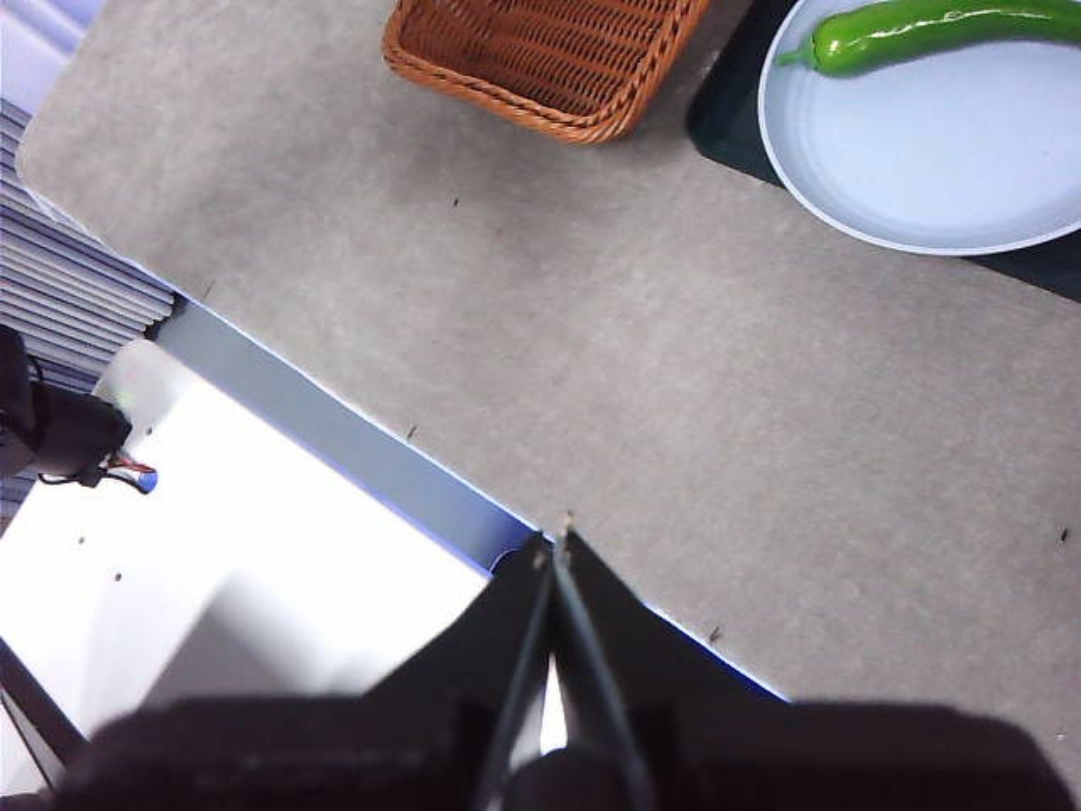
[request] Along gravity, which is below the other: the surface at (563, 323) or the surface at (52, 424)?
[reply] The surface at (563, 323)
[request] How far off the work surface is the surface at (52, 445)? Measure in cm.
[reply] 4.8 cm
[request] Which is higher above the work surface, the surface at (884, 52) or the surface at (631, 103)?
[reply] The surface at (631, 103)
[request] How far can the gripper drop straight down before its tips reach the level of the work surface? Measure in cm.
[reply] 28.0 cm
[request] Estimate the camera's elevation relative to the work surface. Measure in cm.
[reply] 39.8 cm
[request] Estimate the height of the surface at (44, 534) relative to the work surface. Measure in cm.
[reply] 0.0 cm
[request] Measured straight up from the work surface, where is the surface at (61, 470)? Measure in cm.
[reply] 3.2 cm
